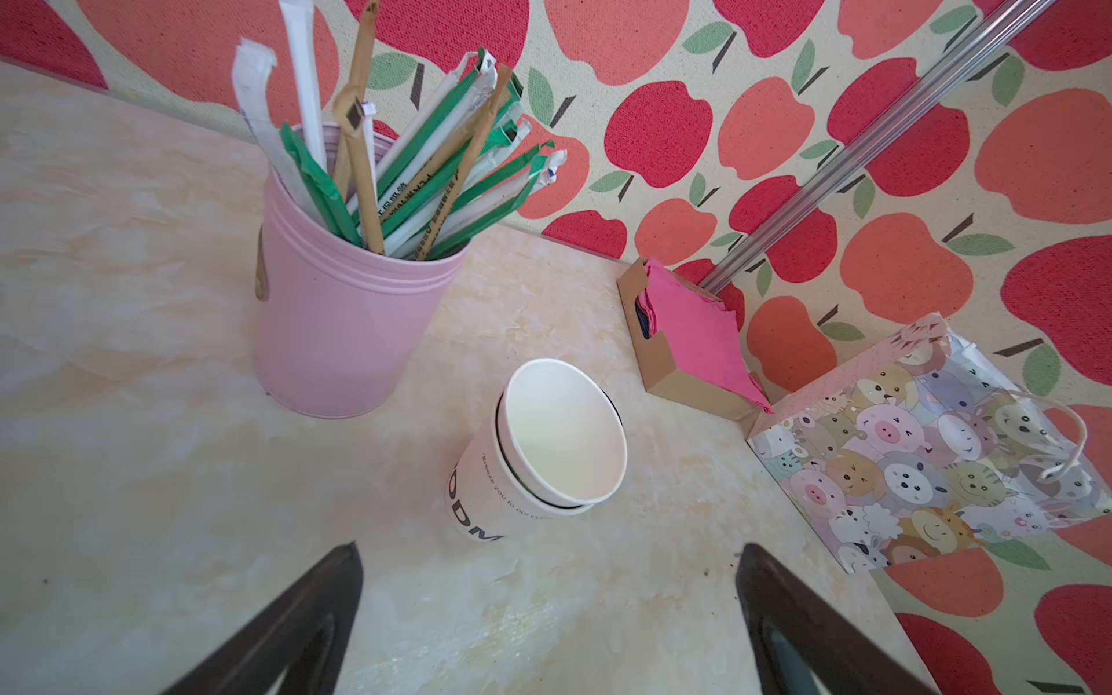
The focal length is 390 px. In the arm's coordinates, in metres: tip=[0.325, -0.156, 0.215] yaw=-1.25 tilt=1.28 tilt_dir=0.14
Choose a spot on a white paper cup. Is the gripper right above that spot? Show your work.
White paper cup: at (562, 432)
Where the gripper would land: (360, 668)
Offset right in the picture ≈ 0.071 m
Offset up in the picture ≈ 0.107 m
Picture right, in the arm's axes = (cos(yaw), sin(yaw)) = (cos(-1.25), sin(-1.25)) = (0.315, -0.949)
Picture up, in the arm's axes = (-sin(yaw), cos(yaw)) = (0.949, 0.315)
Move = offset right × picture right + offset up × picture up = 0.071 × (0.315, -0.949) + 0.107 × (0.949, 0.315) = (0.124, -0.034) m
New position = tip + move = (0.325, -0.156) + (0.124, -0.034) = (0.449, -0.190) m
Distance to move = √(0.124² + (-0.034)²) = 0.129 m
Lined up (within 0.02 m)? 0.129 ≥ 0.02, so no
